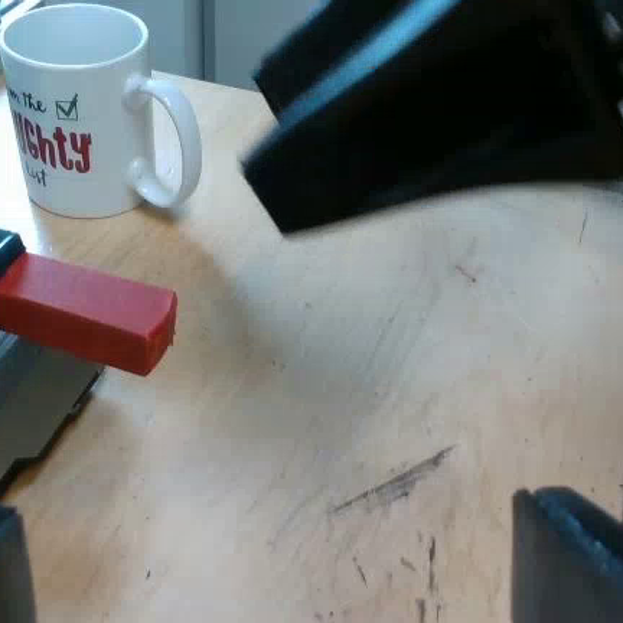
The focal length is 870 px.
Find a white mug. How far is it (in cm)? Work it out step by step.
Location: (81, 85)
Opposite edges: (13, 124), (182, 93)
Size in the image = sqrt((182 - 13)**2 + (124 - 93)**2) = 172 px
Real size ~ 10.0 cm
Distance from the camera = focal length * real size / size in the image = 870 * 10.0 / 172 = 50.6 cm
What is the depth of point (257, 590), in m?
0.34
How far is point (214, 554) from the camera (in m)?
0.36
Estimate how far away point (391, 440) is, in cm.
40.4
